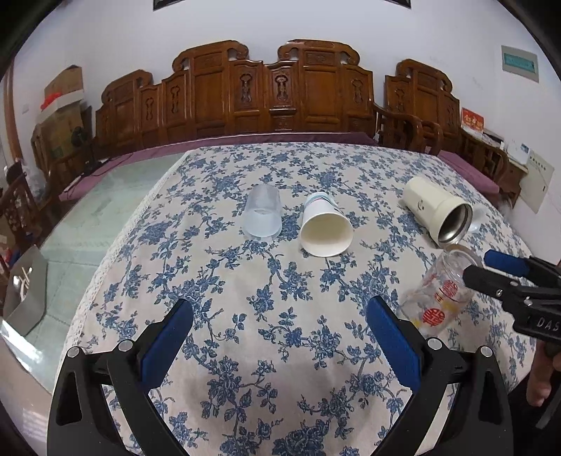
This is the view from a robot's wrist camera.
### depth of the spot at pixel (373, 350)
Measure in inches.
Somewhere near 7.5 in.

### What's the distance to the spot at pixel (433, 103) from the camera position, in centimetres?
Estimated at 102.6 cm.

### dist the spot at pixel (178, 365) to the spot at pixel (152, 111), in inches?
approx 62.5 in

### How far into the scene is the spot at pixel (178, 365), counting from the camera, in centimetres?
Roughly 17.8 cm.

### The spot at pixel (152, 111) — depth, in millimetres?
The camera is 1112 mm from the spot at pixel (152, 111).

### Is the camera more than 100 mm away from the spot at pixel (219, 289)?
Yep.

